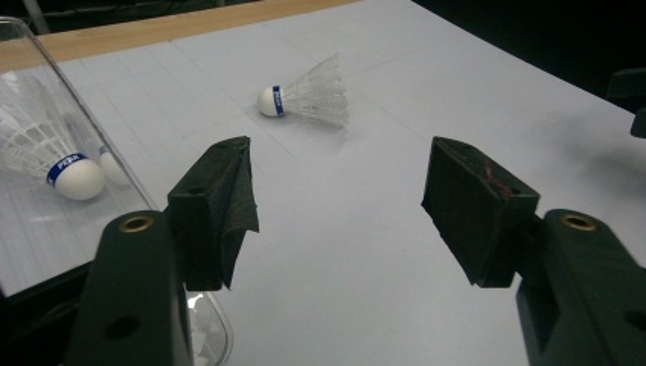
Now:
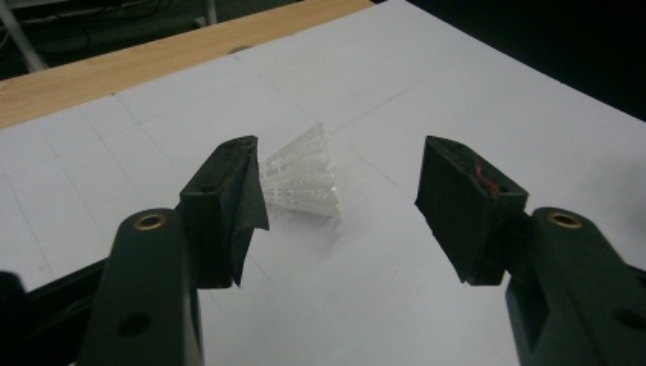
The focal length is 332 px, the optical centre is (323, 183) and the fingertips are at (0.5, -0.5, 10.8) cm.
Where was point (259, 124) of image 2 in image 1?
[284, 69]
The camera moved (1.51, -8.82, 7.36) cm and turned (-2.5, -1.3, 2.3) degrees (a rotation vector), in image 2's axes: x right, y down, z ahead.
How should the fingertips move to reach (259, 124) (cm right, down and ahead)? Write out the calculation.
In image 1: (284, 69)
Lens distortion: small
Without the rotation = (284, 69) rotated by (2.5, 1.3, -2.3) degrees = (286, 54)
Shift in y = 54 - 124 = -70 px
Pixels from centre = 54 - 183 = -129 px
Depth = (focal length · move down - pixels from centre · move ahead) / shift = (332 · (-8.82) - (-129) · 7.36) / (-70) = (-2928.24 - (-949.44)) / (-70) = -1978.8 / (-70) = 28.3 cm
Right of the camera = (x - centre x) · depth / focal length = (259 - 323) · 28.3 / 332 = -5.5 cm
Down from the camera = (y - centre y) · depth / focal length = (124 - 183) · 28.3 / 332 = -5.0 cm
From the fingertips = (right, down, depth) - fingertips = (-5.5, -5.0, 28.3) - (0.5, -0.5, 10.8) = (-6.0, -4.5, 17.5) cm
Would closing now pinch that exact spot? no
